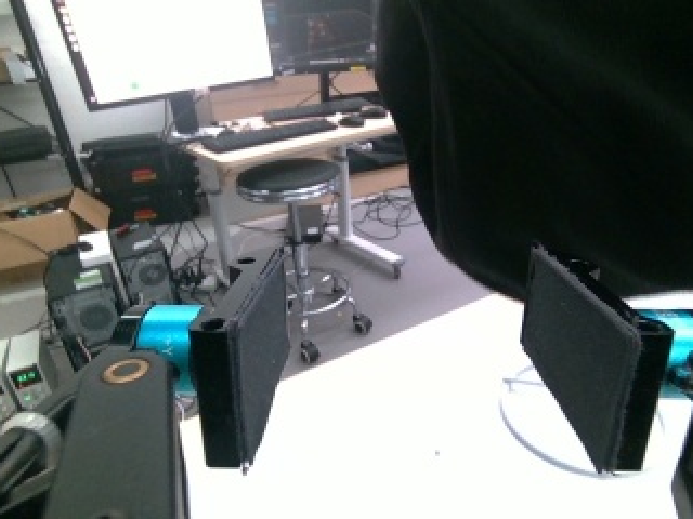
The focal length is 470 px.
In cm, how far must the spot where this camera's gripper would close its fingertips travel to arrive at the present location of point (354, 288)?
179.8

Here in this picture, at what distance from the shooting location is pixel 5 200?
2.43 m

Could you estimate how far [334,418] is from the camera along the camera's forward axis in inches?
16.78

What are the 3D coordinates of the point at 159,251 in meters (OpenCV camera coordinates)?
(-0.612, -0.025, 1.557)

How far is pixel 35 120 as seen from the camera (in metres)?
2.54

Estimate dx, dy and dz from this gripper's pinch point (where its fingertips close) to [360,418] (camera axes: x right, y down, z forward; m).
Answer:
(0.000, 0.136, 0.311)

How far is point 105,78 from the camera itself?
1387mm

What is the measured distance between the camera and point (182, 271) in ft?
6.67

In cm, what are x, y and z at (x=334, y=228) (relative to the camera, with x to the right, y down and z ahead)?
(-5.7, -15.5, 233.0)

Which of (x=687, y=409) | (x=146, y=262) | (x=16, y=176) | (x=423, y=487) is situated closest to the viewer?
(x=423, y=487)

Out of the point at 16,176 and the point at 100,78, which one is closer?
the point at 100,78

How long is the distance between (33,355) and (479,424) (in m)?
1.42

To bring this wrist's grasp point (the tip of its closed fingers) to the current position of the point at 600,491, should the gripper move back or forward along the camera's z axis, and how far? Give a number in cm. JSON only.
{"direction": "forward", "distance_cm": 22.4}

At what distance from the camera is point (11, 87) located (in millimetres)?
2455

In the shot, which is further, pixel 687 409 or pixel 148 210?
pixel 148 210

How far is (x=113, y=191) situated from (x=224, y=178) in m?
1.17

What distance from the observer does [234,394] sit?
0.245 ft

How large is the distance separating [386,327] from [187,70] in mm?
1072

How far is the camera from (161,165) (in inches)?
99.98

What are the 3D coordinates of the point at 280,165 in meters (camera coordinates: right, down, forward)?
(-0.208, -0.298, 1.499)

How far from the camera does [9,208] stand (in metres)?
2.24

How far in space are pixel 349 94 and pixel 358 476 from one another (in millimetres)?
2449

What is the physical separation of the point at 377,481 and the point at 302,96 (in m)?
1.95

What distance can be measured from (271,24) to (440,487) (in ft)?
5.57

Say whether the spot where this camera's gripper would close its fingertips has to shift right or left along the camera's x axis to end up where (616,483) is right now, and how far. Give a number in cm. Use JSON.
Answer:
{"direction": "right", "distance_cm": 18.8}

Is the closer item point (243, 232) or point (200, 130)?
point (200, 130)

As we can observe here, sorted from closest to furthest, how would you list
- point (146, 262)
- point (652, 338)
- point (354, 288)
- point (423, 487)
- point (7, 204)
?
point (652, 338) → point (423, 487) → point (146, 262) → point (354, 288) → point (7, 204)
